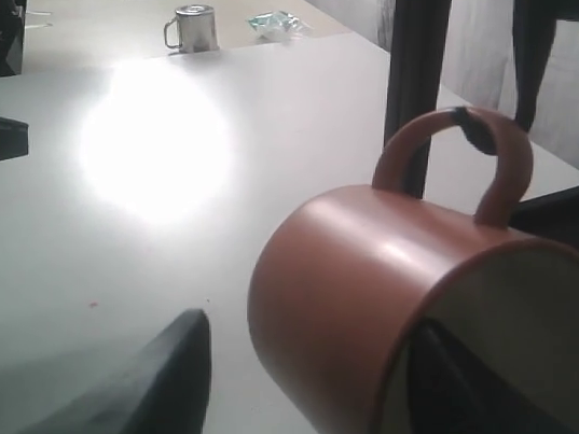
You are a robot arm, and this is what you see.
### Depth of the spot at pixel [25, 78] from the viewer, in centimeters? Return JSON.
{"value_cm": 92.5}

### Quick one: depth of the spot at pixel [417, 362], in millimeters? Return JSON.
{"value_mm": 106}

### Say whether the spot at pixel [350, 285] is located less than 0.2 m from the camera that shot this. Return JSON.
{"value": true}

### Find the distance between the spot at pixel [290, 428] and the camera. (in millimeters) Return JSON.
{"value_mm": 374}

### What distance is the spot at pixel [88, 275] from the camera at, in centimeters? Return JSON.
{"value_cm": 51.1}

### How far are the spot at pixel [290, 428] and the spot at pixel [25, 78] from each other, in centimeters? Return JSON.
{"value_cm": 80.7}

